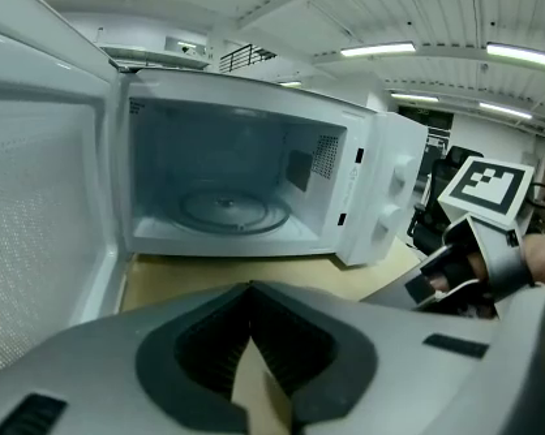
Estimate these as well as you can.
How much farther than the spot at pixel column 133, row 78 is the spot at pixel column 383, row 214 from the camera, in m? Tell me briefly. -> 0.14 m behind.
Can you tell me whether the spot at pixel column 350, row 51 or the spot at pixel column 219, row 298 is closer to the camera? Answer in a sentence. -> It's the spot at pixel column 219, row 298.
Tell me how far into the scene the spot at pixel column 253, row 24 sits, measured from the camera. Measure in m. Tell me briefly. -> Somewhere near 2.26 m.
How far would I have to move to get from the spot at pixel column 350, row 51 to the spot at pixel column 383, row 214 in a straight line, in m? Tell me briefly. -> Somewhere around 3.59 m.
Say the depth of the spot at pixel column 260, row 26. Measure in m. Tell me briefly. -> Approximately 2.51 m.
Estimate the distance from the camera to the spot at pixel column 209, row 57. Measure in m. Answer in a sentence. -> Its depth is about 2.31 m.
